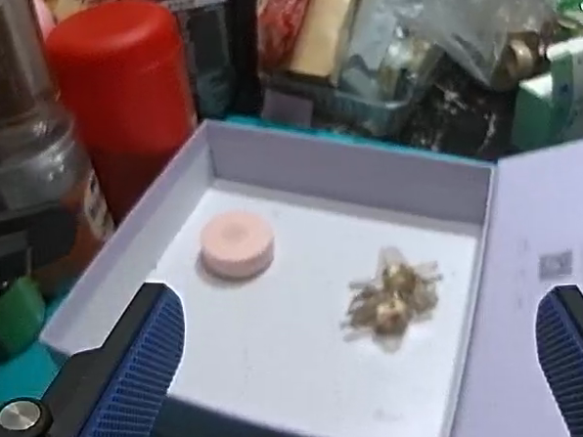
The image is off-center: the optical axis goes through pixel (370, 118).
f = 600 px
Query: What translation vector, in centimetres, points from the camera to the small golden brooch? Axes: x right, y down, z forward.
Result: (1.8, 9.9, 35.6)
